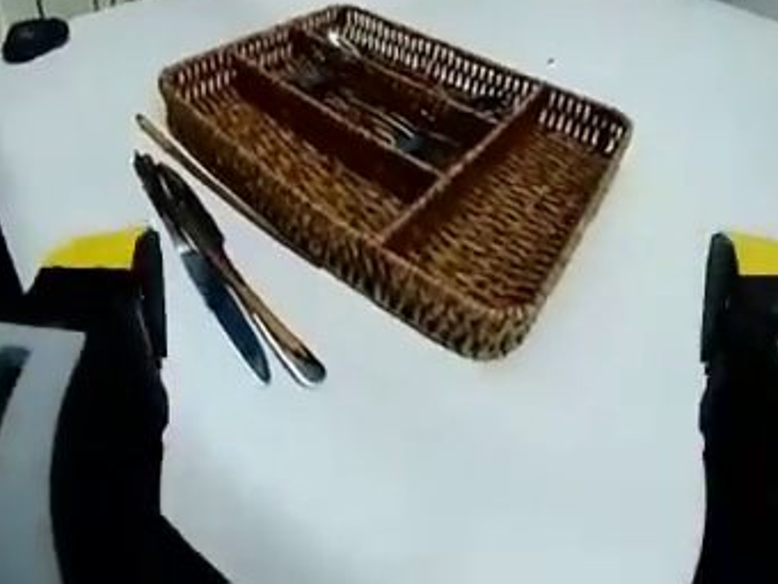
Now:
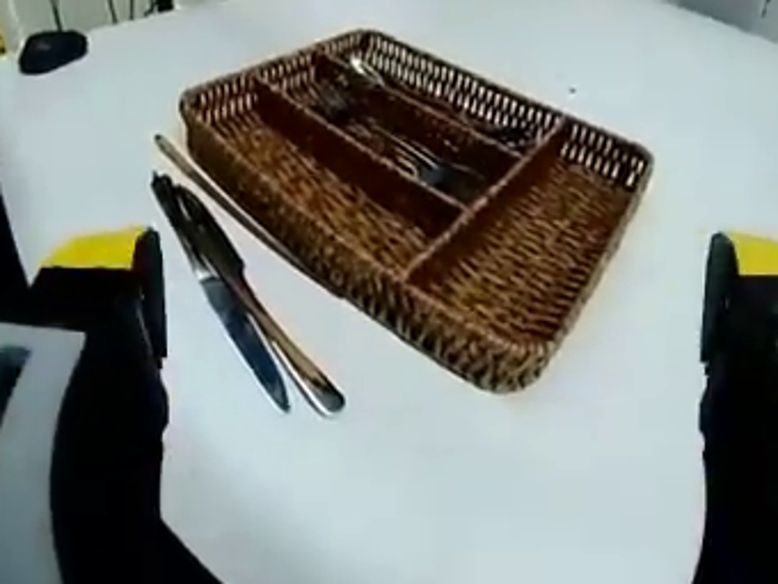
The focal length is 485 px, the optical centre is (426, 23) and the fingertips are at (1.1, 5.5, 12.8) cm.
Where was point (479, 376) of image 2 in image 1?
[459, 343]
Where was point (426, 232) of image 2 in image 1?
[403, 199]
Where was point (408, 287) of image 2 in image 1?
[384, 252]
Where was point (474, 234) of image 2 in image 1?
[452, 201]
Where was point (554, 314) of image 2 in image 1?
[535, 280]
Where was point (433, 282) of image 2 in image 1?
[411, 250]
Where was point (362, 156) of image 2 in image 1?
[339, 127]
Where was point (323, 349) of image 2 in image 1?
[302, 318]
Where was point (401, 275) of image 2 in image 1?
[376, 240]
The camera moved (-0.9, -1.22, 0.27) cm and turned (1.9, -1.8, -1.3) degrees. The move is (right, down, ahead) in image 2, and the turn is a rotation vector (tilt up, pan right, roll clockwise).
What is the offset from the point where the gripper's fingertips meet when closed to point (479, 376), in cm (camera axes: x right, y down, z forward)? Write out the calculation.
Same point in image 1: (459, 343)
Lens distortion: too large to triangulate
Depth by eye ≈ 22.5 cm
Right of the camera ≈ 3.1 cm
Down from the camera ≈ 20.6 cm
From the fingertips = (right, down, depth) − fingertips = (3.1, 20.6, 22.5) − (1.1, 5.5, 12.8) = (2.0, 15.1, 9.7) cm
Between the fingers? no
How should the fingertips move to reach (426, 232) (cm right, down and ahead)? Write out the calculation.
Same point in image 1: (403, 199)
Lens distortion: too large to triangulate
Depth by eye ≈ 33.6 cm
Right of the camera ≈ 0.0 cm
Down from the camera ≈ 15.6 cm
From the fingertips = (right, down, depth) − fingertips = (0.0, 15.6, 33.6) − (1.1, 5.5, 12.8) = (-1.1, 10.1, 20.8) cm
Between the fingers? no
